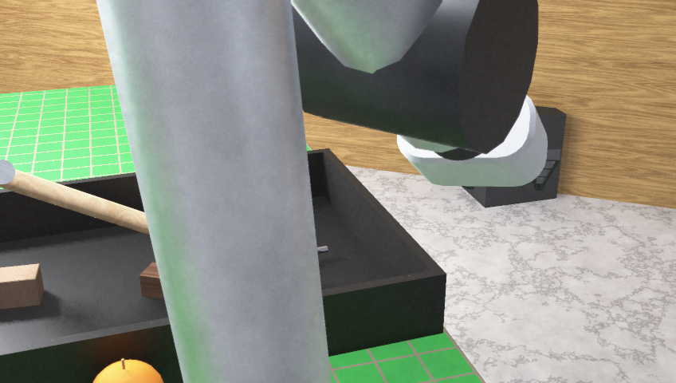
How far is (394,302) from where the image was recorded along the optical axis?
0.84m

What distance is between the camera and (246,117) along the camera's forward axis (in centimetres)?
33.5

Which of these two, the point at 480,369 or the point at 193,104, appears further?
the point at 480,369

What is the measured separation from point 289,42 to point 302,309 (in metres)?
0.14

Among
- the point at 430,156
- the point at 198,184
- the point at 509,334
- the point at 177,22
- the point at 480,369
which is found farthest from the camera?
the point at 509,334

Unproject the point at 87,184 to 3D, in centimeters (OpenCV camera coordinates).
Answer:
(-34.1, -0.9, 107.9)

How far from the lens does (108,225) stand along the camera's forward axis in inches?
43.78

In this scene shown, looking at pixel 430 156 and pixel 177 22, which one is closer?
pixel 177 22

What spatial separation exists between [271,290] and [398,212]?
8.486 feet

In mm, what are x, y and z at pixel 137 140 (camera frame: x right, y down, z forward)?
(-88, -23, 349)

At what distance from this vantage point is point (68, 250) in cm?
104.9

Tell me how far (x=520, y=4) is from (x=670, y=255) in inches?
95.62

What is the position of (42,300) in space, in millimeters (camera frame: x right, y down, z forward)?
(-348, 128, 936)

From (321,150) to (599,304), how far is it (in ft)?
4.87

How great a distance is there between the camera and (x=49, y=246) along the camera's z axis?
3.475 ft

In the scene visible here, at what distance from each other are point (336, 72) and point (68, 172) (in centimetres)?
95.9

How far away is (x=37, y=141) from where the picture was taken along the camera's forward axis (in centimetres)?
143.9

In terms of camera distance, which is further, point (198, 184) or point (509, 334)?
point (509, 334)

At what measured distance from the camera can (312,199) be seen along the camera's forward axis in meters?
1.20

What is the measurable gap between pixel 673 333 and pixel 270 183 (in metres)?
2.15

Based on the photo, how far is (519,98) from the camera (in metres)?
0.48

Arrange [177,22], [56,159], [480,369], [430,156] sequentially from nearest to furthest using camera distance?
[177,22] < [430,156] < [56,159] < [480,369]

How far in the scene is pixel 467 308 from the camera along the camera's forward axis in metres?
2.35
